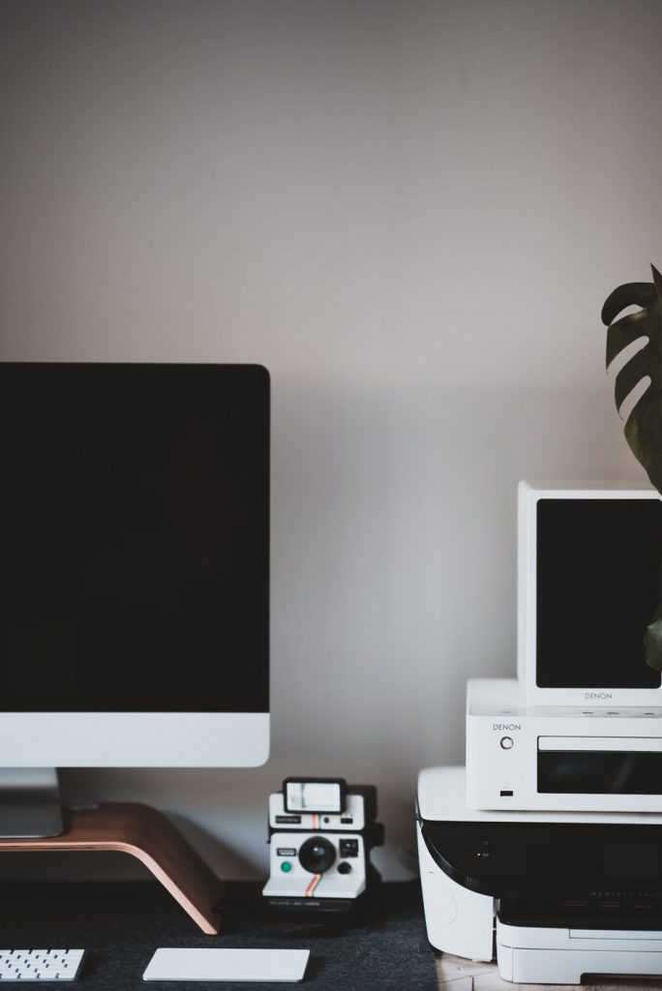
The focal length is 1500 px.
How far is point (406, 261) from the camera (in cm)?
166.7
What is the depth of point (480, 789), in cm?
141.3
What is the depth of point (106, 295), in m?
1.687
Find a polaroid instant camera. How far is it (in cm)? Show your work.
Location: (321, 847)
Opposite edges: (309, 915), (333, 778)
Size in the image = √((333 − 309)² + (915 − 778)²) = 139 px
Physical size ≈ 14.0 cm
Distance from the camera = focal length × physical size ÷ size in the image = 1500 × 14.0 ÷ 139 = 151.1 cm
